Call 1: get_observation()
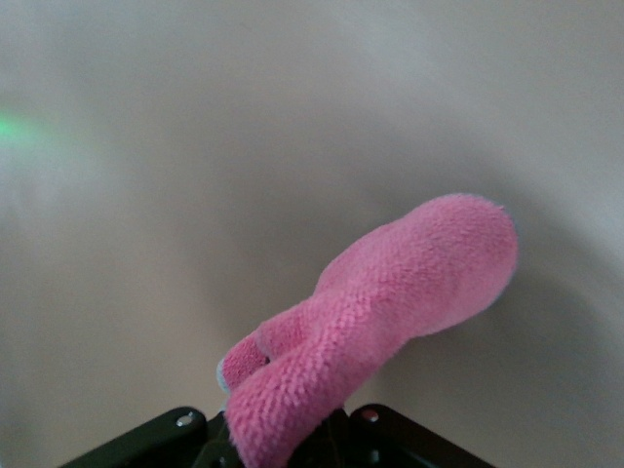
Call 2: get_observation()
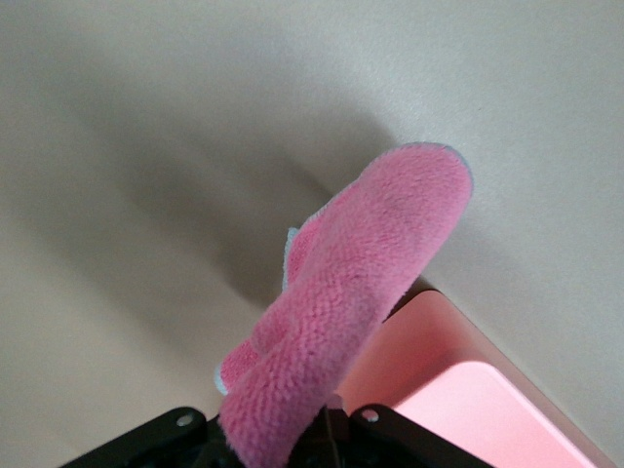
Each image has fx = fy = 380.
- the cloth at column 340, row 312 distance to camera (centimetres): 13.0
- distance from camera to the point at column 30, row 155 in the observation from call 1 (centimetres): 52.5
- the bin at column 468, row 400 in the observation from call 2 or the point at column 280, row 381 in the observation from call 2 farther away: bin at column 468, row 400 in the observation from call 2
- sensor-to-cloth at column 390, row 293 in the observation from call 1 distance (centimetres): 14.9
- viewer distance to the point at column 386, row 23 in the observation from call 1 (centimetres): 23.3
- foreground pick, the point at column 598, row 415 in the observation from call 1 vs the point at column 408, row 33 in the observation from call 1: point at column 598, row 415 in the observation from call 1
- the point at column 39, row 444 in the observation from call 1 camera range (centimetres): 48.9
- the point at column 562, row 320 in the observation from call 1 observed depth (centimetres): 18.0
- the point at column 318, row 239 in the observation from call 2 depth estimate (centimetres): 15.7
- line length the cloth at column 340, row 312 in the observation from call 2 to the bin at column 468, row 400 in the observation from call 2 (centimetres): 18.3
